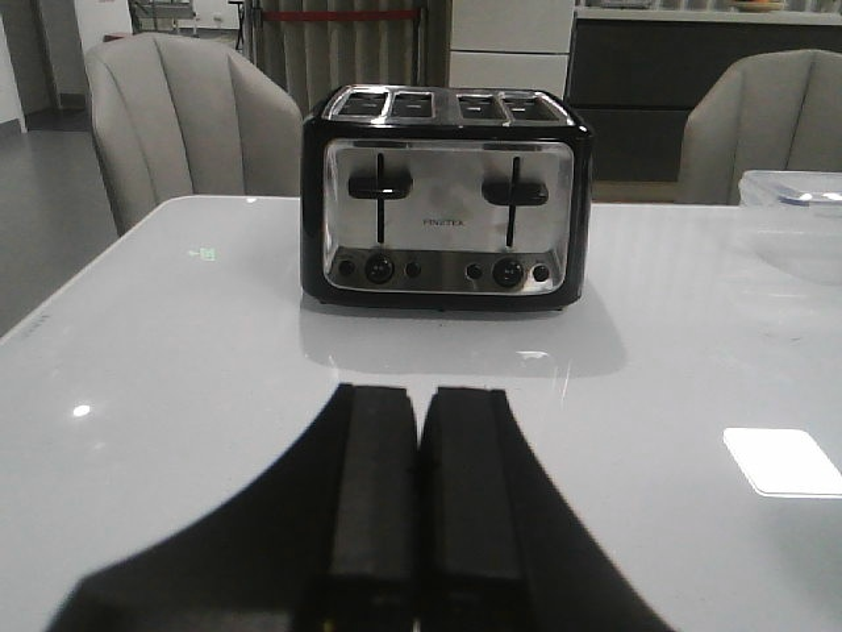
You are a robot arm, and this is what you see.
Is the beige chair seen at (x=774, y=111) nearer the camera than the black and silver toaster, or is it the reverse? The black and silver toaster
